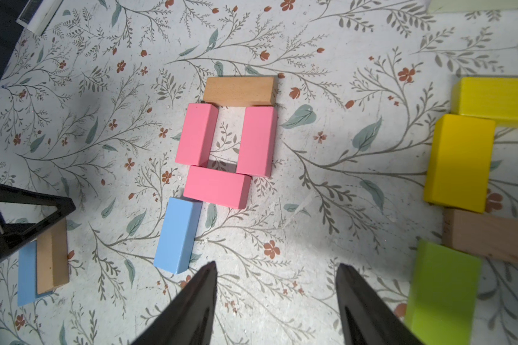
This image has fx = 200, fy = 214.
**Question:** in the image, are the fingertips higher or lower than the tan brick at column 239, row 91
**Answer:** lower

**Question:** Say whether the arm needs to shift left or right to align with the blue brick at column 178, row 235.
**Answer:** left

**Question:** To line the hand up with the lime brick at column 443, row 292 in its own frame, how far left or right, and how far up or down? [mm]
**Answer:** right by 103 millimeters; down by 38 millimeters

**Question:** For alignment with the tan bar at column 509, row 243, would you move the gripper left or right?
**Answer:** right

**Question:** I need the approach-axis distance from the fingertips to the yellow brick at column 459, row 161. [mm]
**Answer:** 62 millimeters

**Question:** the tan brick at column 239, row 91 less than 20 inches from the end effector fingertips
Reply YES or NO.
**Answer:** YES

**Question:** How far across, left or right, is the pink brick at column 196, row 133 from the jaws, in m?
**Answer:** left by 0.084 meters

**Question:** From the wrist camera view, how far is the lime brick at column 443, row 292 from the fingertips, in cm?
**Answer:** 11.2 centimeters

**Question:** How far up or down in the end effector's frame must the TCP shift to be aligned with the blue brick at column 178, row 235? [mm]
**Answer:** down by 54 millimeters

